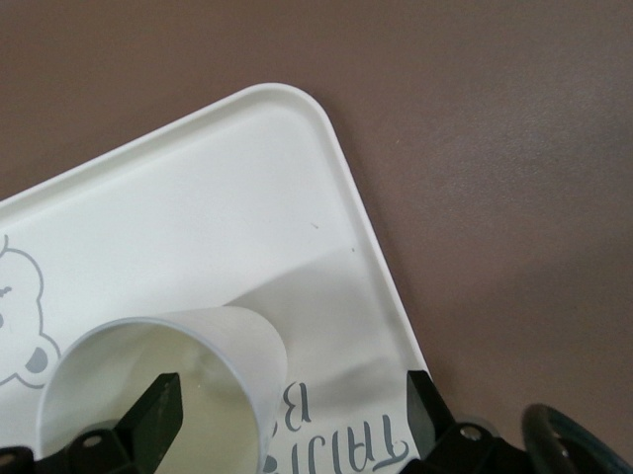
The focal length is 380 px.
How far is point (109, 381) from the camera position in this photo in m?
0.149

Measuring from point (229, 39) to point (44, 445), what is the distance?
196 mm

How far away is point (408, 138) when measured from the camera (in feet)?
0.625

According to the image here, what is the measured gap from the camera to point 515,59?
0.605ft

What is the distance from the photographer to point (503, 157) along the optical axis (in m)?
0.185

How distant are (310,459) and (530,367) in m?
0.118

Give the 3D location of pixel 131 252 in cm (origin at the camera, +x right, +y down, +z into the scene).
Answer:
(-10.2, 0.7, 20.7)

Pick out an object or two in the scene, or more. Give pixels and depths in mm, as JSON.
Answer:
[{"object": "bear tray", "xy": [197, 217], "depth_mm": 202}]

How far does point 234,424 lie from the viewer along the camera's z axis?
184 mm

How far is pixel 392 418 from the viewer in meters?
0.188

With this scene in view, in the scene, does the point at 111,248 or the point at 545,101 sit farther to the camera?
the point at 111,248

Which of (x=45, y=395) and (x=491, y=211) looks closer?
(x=45, y=395)

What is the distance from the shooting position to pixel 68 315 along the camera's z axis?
0.211 metres

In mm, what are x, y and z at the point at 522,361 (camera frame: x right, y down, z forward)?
(98, 59, 182)

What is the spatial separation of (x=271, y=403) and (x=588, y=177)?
0.177 metres

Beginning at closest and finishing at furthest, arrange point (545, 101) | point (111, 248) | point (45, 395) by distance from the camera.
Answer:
1. point (45, 395)
2. point (545, 101)
3. point (111, 248)

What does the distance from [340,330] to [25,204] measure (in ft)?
0.610

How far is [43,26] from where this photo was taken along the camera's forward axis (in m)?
0.216
